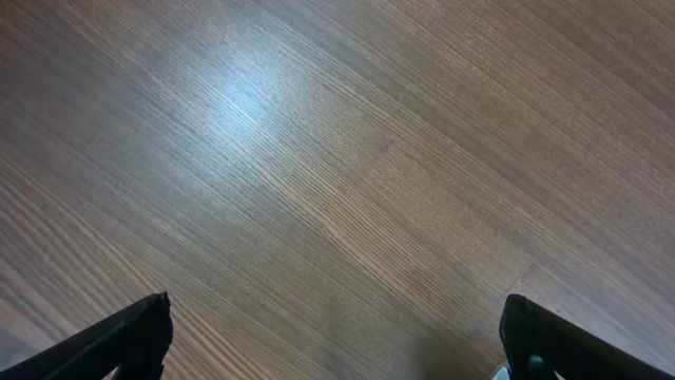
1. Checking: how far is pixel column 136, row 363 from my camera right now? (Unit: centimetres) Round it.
Roughly 8 centimeters.
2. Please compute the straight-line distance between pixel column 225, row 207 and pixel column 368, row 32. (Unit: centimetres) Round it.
About 20 centimeters apart.
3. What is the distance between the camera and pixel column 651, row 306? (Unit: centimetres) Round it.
Looks like 31 centimeters.
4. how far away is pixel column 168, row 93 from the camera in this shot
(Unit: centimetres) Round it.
I'd say 30 centimeters.
